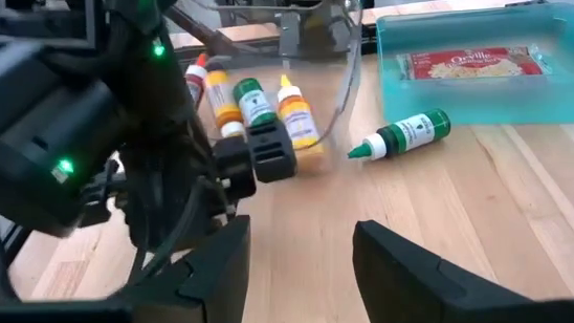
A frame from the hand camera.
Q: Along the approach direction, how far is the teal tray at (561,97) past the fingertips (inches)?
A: Roughly 10.8 inches.
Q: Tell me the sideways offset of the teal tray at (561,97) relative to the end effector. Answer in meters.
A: Right by 0.301 meters.
